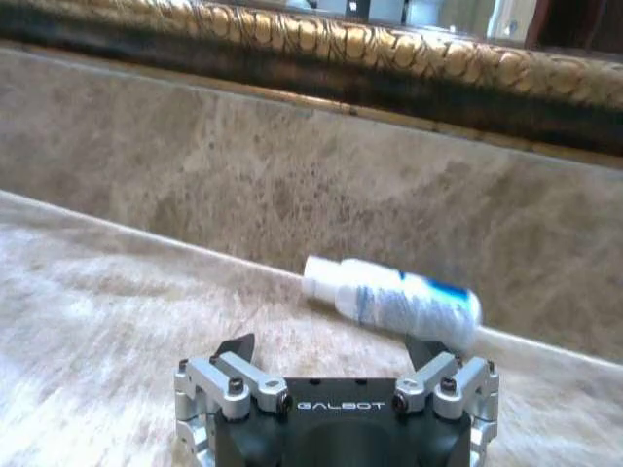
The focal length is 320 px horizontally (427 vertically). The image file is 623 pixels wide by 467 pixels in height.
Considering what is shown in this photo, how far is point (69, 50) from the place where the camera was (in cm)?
32.5

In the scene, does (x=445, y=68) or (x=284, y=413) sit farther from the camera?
(x=445, y=68)

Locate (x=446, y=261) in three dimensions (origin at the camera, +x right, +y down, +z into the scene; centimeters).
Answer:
(12.1, 1.4, 28.8)

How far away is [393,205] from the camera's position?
0.945ft

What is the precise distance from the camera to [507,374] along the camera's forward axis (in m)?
0.246

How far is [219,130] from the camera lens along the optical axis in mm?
307

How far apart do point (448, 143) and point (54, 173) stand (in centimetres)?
41.8

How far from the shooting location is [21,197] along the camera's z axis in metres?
0.371

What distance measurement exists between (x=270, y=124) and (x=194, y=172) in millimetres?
90

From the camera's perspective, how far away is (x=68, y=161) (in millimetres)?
349

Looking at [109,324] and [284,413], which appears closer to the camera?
[284,413]

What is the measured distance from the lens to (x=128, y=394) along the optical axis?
0.176 m

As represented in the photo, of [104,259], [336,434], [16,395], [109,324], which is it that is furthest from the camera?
[104,259]

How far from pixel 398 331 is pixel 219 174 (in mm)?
203

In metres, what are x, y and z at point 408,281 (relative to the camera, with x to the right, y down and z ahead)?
(0.077, 0.025, 0.258)

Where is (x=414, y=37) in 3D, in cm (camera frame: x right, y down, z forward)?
(7.9, -12.0, 24.7)

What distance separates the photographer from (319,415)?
11.5cm

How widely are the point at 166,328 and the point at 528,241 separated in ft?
0.978

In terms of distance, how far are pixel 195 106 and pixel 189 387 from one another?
9.00 inches

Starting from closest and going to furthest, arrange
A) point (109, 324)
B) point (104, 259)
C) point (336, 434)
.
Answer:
point (336, 434), point (109, 324), point (104, 259)

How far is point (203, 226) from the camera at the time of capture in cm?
33.1

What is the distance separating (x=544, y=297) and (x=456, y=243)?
84 mm

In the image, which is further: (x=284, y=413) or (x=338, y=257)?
(x=338, y=257)
